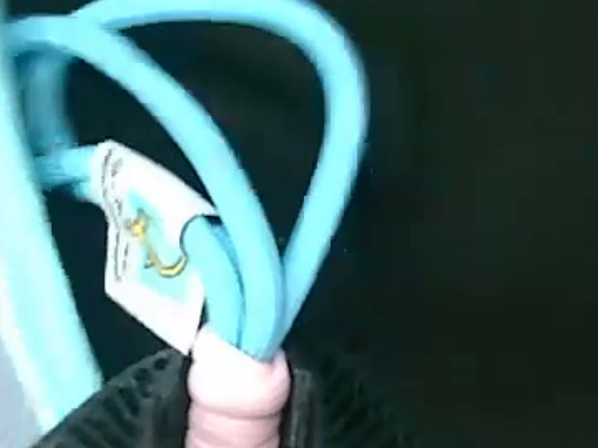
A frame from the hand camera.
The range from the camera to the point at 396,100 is 15.2 cm.
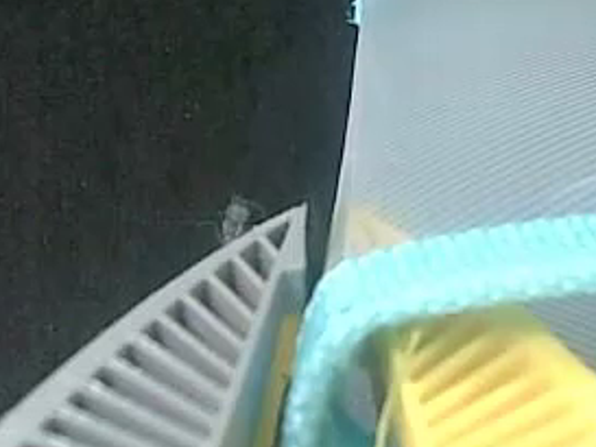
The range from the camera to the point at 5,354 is 31.1 cm.
